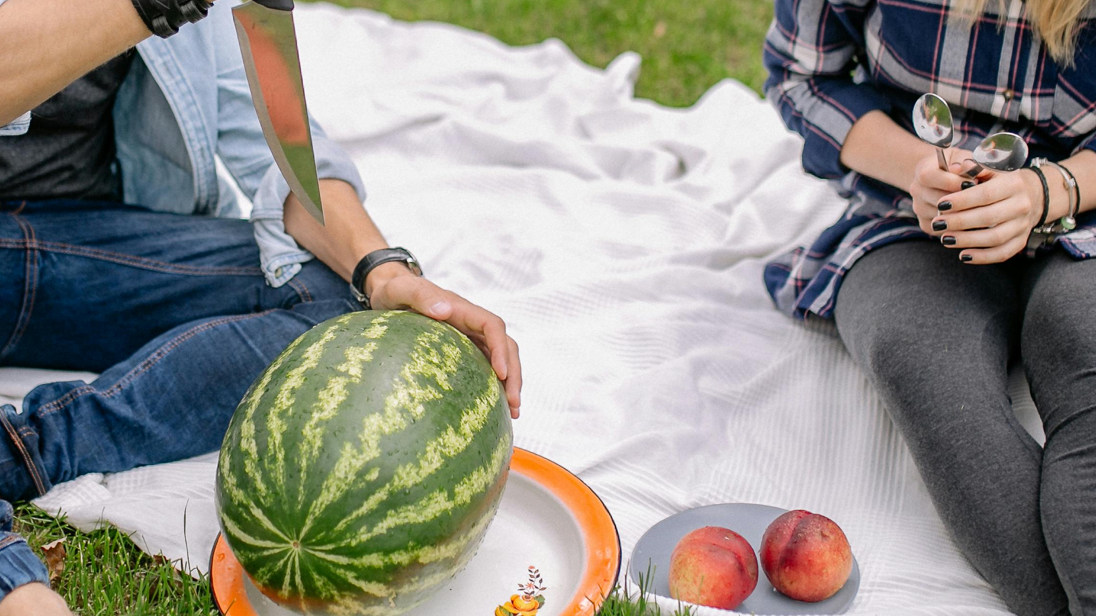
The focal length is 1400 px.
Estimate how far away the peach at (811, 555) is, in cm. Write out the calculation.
Edges: (759, 555), (852, 555)
Actual size ≈ 14.8 cm
Size in pixels = 852 − 759 = 93 px
Distance from the camera = focal length × actual size / size in pixels = 1400 × 14.8 / 93 = 222.8 cm
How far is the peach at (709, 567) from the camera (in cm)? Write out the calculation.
Edges: (669, 570), (759, 570)
Actual size ≈ 14.3 cm
Size in pixels = 759 − 669 = 90 px
Distance from the camera = focal length × actual size / size in pixels = 1400 × 14.3 / 90 = 222.4 cm
